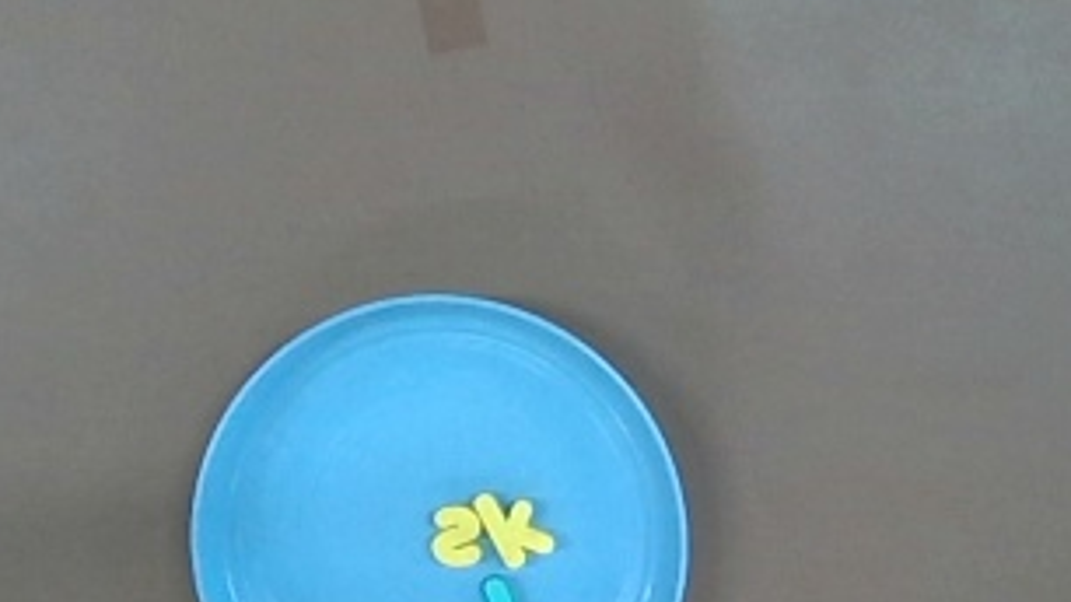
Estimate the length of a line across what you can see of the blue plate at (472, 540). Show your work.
True size ≈ 19.7 cm
Endpoints: (194, 540), (687, 540)
Size in pixels = 687 − 194 = 493 px
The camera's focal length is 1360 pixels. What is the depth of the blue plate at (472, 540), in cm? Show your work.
Depth = focal length × true size / size in pixels = 1360 × 19.7 / 493 = 54.3 cm
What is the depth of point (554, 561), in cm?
55.2
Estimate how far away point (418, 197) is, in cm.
55.1
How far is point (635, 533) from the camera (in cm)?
54.6
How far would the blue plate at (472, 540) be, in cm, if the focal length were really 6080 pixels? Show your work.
Depth = focal length × true size / size in pixels = 6080 × 19.7 / 493 = 243.0 cm
